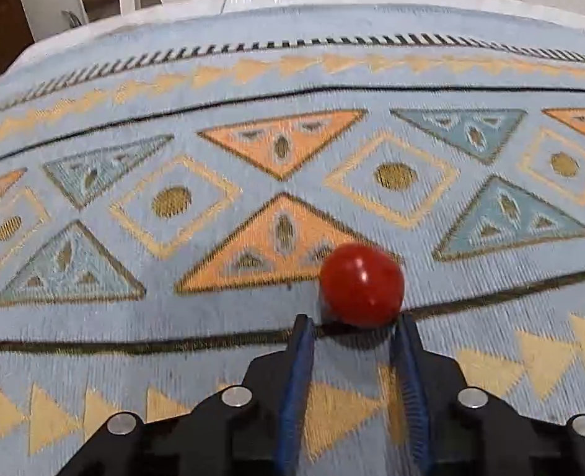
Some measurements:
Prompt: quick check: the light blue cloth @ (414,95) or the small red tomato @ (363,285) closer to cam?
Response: The small red tomato

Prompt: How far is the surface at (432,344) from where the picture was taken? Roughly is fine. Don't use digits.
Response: Twelve centimetres

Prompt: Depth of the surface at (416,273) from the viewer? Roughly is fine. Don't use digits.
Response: Fourteen centimetres

